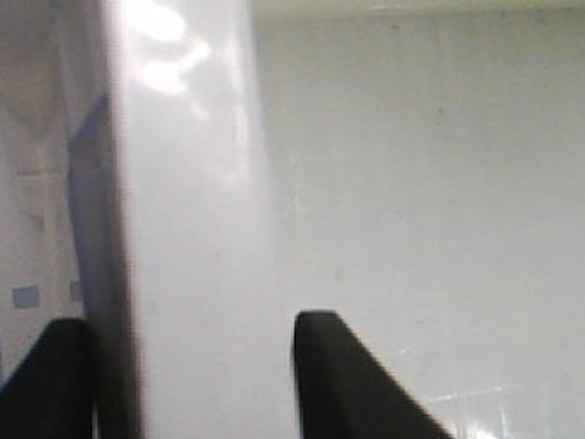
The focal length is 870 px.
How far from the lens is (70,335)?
0.352ft

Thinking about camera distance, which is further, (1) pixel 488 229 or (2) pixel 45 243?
(1) pixel 488 229

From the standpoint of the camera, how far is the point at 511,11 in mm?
348

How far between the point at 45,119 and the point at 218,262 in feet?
0.463

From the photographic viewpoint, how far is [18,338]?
24.8 cm

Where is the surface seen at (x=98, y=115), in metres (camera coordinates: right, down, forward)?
(-0.022, -0.012, 0.099)

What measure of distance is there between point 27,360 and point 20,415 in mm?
12

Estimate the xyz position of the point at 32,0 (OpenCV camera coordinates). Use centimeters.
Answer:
(-5.7, -4.8, 18.6)

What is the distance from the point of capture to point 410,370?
316mm

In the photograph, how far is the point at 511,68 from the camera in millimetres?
347

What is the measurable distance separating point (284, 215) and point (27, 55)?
0.425 feet

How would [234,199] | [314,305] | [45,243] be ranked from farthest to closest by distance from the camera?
1. [314,305]
2. [45,243]
3. [234,199]

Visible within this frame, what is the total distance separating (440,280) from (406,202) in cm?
3.0

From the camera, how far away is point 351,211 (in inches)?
12.73

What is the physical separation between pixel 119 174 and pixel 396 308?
239 mm

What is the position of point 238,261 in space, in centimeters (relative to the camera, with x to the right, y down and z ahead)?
(-0.6, 0.4, 9.1)

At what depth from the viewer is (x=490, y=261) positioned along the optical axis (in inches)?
13.06

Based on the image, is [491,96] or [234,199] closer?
[234,199]

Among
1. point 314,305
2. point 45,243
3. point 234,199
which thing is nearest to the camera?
point 234,199

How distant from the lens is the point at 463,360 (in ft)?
1.057

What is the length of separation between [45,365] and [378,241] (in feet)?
0.760

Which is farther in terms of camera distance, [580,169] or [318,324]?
[580,169]

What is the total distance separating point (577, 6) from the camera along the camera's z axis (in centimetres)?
35.7
